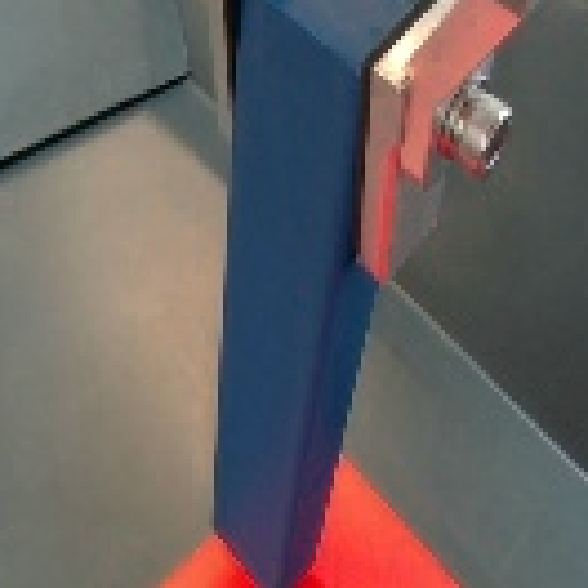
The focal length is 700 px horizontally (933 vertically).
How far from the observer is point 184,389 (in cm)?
34.3

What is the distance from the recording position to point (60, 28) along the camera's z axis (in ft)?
1.45

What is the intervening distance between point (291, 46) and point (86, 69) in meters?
0.36

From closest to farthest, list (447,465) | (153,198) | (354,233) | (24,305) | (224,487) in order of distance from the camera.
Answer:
(354,233)
(224,487)
(447,465)
(24,305)
(153,198)

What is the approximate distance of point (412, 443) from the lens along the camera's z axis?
342mm

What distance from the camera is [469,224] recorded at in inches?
14.44

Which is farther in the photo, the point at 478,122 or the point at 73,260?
the point at 73,260

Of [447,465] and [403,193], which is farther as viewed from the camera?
[447,465]

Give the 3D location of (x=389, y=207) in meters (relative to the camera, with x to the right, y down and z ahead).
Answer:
(0.018, -0.012, 0.129)

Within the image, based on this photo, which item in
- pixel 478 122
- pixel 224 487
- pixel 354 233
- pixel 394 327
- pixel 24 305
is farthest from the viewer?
pixel 394 327

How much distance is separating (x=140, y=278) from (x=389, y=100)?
0.931ft

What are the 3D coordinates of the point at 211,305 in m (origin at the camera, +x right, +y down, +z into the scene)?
(-0.045, 0.005, 0.378)

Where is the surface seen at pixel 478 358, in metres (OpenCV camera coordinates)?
(0.099, 0.026, 0.375)

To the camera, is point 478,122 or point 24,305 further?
point 24,305

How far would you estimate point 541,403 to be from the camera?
13.95 inches

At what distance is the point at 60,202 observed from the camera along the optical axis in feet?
1.34

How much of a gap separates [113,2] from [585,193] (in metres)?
0.31

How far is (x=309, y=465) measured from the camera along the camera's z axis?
0.18 metres

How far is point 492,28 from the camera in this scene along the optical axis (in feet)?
0.36

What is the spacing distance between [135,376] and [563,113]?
0.23m

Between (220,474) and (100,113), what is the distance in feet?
0.97

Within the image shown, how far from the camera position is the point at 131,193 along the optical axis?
16.55 inches

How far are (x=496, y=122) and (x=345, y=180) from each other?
0.03m
